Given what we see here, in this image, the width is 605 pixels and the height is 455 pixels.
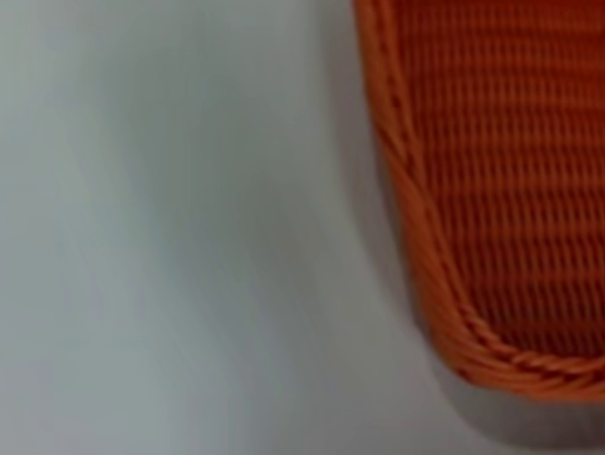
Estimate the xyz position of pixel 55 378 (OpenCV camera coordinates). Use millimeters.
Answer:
(-97, 59, 357)

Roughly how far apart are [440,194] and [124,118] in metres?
0.151

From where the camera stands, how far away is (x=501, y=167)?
1.432 ft

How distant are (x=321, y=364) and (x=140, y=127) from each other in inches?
5.34

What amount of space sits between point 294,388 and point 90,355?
85 millimetres

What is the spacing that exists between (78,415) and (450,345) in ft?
0.481

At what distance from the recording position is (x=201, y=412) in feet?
1.196

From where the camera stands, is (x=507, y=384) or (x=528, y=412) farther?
(x=528, y=412)

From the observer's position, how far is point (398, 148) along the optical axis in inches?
13.37

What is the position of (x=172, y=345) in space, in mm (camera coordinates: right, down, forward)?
(-54, 49, 373)

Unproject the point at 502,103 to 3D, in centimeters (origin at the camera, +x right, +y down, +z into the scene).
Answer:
(9.9, -6.2, 45.2)

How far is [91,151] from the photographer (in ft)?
1.319

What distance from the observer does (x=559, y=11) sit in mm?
491

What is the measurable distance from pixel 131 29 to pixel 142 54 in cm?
1.6

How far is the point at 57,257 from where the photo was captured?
377 millimetres

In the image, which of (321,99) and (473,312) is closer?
(473,312)

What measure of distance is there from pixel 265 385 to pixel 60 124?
14.9 centimetres

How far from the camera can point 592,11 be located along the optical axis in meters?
0.498

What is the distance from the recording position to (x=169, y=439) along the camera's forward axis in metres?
0.357

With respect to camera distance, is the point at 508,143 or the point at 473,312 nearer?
the point at 473,312

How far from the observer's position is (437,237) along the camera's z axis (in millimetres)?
328
